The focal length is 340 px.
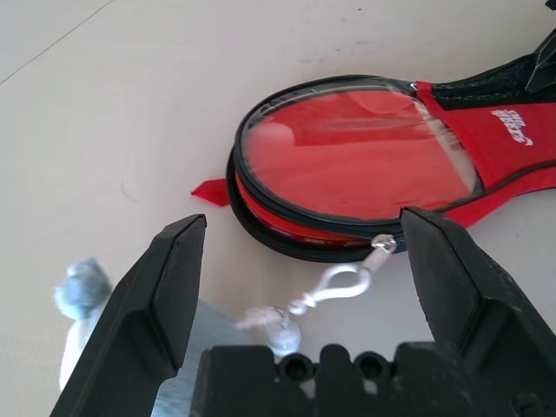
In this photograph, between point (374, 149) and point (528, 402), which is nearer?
point (528, 402)

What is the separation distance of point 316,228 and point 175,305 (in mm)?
134

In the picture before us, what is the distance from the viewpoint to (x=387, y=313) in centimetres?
20.1

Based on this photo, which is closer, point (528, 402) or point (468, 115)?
point (528, 402)

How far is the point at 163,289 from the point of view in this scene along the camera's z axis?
0.086 m

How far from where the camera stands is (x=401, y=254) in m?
0.224

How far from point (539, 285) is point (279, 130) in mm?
208

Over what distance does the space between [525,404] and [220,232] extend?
202 millimetres

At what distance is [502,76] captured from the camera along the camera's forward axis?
0.296 meters

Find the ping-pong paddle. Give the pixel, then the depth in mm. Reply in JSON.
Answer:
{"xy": [347, 152], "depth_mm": 265}

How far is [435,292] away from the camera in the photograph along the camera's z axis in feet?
0.320

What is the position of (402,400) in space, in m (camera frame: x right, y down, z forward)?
(0.021, 0.032, 0.058)

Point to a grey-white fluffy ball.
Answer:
(82, 292)

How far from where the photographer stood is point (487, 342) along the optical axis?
80 millimetres

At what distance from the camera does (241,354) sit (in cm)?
6.7

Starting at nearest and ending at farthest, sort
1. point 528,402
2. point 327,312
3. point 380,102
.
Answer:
point 528,402 < point 327,312 < point 380,102

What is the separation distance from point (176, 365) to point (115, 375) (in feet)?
0.073

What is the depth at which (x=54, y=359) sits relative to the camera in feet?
0.619

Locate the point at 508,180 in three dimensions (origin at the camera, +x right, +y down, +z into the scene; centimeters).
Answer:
(15.5, -2.1, 23.0)
